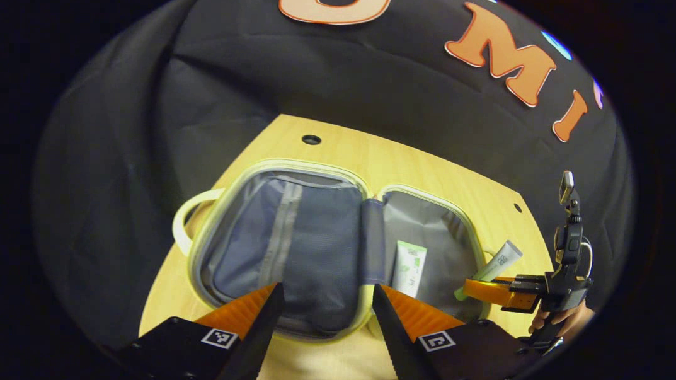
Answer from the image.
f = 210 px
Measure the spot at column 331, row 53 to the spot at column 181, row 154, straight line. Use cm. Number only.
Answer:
65.7
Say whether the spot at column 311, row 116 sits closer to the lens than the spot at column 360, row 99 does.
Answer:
No.
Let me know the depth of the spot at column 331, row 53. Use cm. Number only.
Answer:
39.7
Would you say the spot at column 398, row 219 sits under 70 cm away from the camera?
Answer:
Yes.
